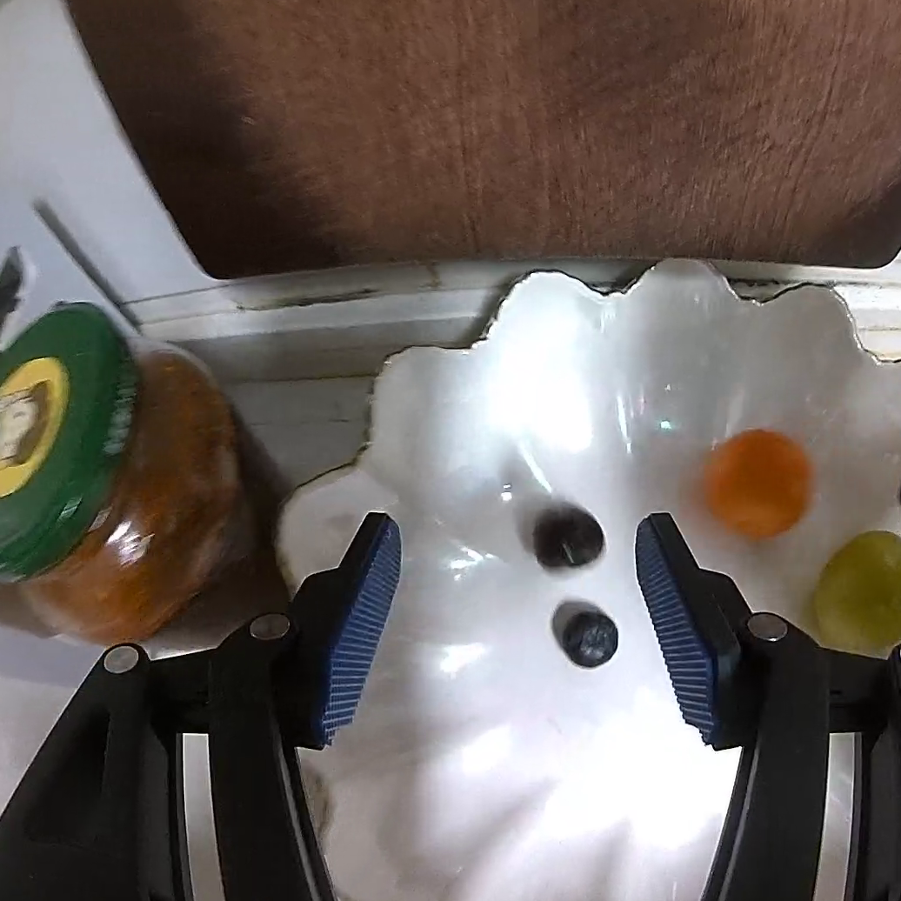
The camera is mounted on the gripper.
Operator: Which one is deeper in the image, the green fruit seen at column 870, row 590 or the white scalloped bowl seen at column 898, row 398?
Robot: the white scalloped bowl
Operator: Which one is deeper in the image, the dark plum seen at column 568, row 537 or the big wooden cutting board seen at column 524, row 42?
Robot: the dark plum
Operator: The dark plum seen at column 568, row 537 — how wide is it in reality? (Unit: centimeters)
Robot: about 2.9 centimeters
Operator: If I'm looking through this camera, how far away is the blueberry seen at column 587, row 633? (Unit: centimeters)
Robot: about 18.0 centimeters
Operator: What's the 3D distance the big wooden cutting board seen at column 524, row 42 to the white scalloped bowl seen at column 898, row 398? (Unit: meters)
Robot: about 0.198 meters
